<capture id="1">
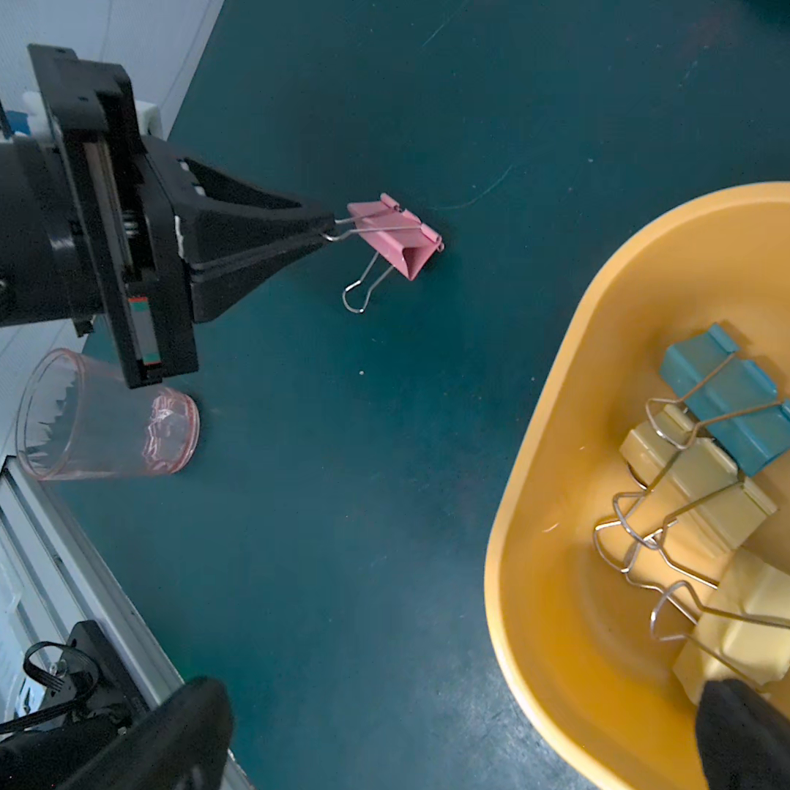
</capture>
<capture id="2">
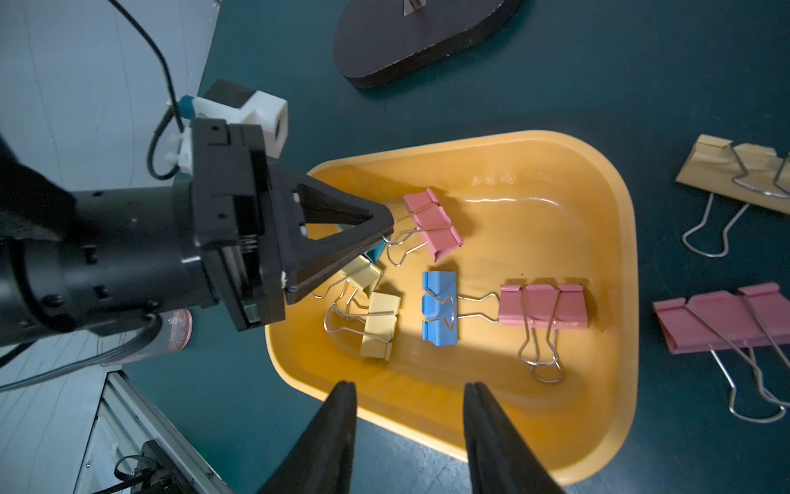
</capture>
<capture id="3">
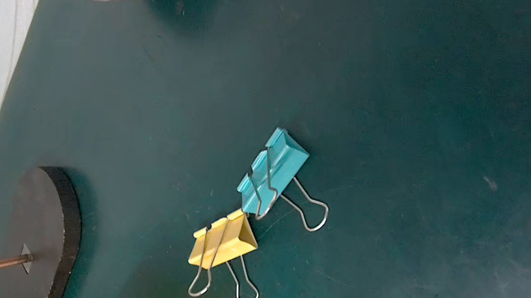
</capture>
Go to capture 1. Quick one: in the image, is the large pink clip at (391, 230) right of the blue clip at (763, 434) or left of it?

left

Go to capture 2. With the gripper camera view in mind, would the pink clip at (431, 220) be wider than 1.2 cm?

yep

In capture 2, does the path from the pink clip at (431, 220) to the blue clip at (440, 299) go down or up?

down

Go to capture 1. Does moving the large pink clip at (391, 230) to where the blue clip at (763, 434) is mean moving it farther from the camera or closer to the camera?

closer

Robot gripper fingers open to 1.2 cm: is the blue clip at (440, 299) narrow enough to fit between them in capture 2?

nope

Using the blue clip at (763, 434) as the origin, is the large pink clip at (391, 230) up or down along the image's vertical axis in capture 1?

up

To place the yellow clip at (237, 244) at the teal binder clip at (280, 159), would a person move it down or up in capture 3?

up

